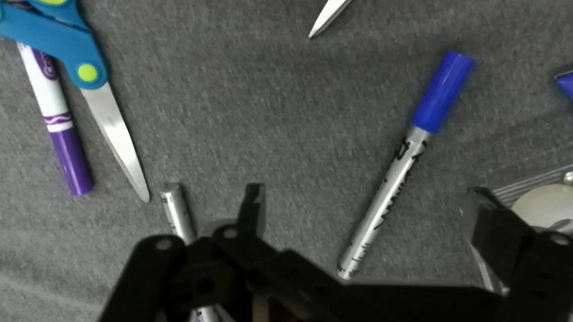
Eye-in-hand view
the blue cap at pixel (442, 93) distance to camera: 21 cm
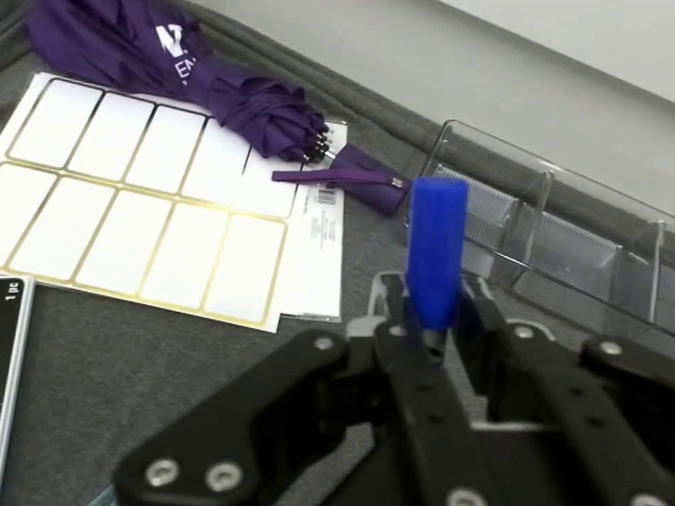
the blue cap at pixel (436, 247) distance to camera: 16 cm
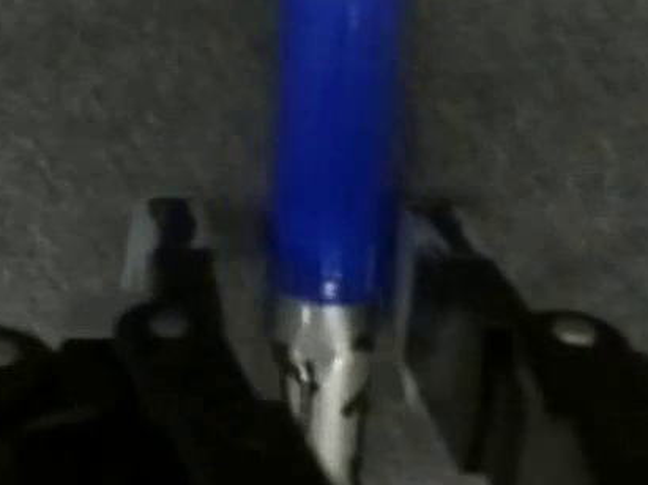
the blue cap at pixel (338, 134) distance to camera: 16 cm
